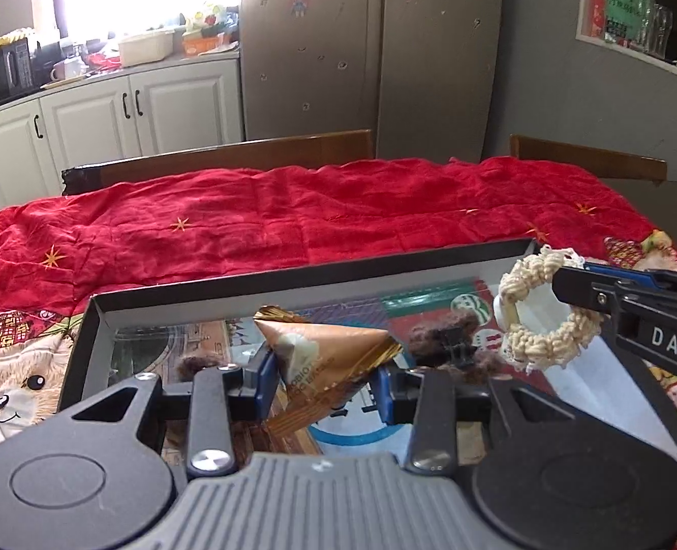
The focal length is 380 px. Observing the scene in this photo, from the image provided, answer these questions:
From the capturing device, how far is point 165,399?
0.09 meters

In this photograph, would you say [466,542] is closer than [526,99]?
Yes

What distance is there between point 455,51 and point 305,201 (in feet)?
3.67

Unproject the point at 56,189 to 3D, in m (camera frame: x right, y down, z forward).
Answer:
(-1.311, -0.386, 1.372)

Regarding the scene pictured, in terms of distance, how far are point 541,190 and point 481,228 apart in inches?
5.95

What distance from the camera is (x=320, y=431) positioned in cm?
18.3

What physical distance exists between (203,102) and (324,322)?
143.7cm

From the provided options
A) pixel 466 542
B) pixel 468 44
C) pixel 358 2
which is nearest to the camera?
pixel 466 542

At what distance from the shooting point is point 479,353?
0.19 meters

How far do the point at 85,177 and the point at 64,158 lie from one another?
1274mm

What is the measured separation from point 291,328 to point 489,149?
1.55 m

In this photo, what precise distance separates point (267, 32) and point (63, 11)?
4.479ft

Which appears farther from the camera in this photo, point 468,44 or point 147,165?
point 468,44

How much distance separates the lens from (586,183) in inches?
17.45

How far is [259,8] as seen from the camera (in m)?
0.90

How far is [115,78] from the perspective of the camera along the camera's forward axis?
1180 mm

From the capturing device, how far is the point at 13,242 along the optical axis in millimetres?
287

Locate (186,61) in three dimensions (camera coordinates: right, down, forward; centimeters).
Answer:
(-59.6, -84.1, 123.3)

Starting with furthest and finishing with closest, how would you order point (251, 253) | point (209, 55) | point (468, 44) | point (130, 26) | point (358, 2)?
point (130, 26), point (209, 55), point (468, 44), point (358, 2), point (251, 253)

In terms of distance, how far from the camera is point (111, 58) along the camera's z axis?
4.091ft

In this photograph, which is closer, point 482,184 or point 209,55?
point 482,184

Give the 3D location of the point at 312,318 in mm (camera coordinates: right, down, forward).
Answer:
(-17, 28, 239)

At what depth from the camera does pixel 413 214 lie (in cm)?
36.5
